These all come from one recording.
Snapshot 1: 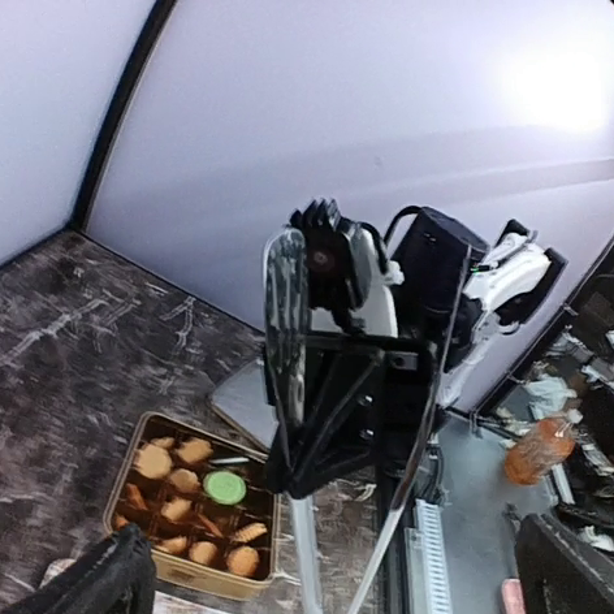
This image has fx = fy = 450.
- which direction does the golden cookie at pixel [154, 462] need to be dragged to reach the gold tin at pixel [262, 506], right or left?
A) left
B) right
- B
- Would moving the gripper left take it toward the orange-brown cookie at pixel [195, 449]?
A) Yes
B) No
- A
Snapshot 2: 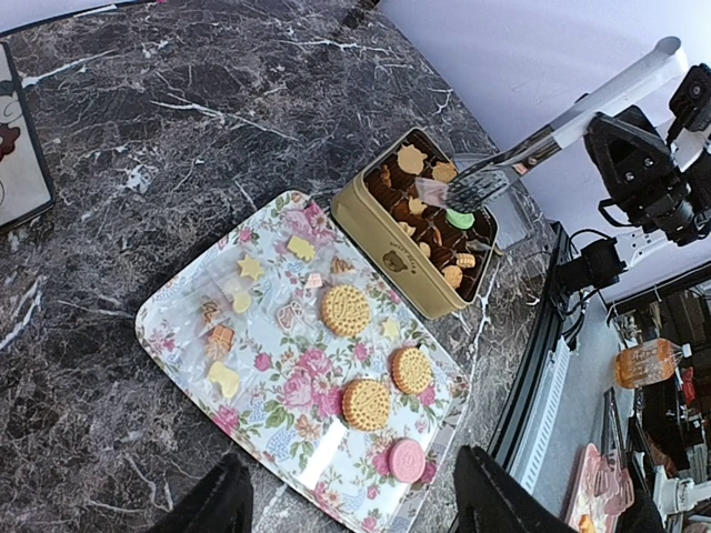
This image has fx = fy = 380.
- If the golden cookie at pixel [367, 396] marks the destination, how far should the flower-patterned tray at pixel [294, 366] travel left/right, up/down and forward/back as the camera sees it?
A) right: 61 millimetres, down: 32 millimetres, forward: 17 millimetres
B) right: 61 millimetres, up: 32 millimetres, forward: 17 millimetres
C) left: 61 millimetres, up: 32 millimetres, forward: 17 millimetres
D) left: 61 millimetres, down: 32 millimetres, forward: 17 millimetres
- A
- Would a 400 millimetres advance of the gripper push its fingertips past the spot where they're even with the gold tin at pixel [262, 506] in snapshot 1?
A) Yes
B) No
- A
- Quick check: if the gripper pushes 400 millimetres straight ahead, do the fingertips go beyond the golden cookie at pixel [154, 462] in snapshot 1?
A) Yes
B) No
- A
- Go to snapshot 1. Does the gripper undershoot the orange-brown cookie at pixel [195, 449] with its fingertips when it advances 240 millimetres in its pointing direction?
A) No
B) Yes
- B
